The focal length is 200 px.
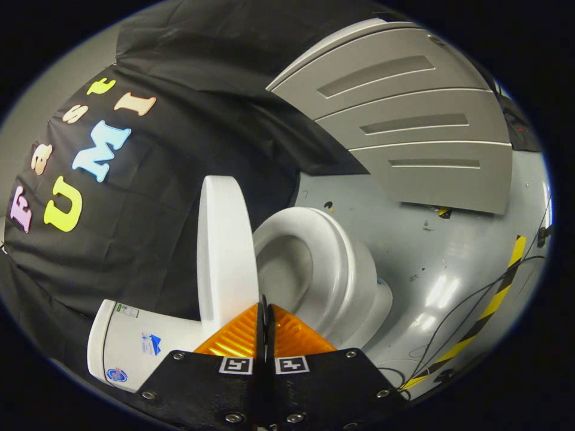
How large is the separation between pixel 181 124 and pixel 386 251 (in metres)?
1.181

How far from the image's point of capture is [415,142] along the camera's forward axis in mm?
252

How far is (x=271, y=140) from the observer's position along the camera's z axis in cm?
105.7

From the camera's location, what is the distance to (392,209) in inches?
22.74

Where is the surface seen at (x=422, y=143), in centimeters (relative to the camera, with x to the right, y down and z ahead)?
(22.4, -13.5, 24.4)

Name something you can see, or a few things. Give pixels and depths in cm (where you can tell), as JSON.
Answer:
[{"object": "tank", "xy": [131, 344], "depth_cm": 21.2}, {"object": "toilet lid", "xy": [226, 251]}, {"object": "seat", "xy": [326, 263]}]

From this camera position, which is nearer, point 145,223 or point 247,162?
point 145,223

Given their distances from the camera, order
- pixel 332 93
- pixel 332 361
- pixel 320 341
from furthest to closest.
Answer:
pixel 332 93
pixel 320 341
pixel 332 361

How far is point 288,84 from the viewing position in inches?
9.80

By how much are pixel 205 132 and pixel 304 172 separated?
0.625 m

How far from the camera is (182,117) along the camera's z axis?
2.858 feet

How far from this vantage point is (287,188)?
1152mm

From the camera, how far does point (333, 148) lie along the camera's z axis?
0.949 metres

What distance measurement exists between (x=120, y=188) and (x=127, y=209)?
0.445ft

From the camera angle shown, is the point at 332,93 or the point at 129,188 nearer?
the point at 332,93

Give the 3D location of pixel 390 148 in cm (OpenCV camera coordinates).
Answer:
(19.3, -14.3, 30.7)

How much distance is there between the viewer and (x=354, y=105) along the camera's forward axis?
245mm

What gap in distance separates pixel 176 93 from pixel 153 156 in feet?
1.573
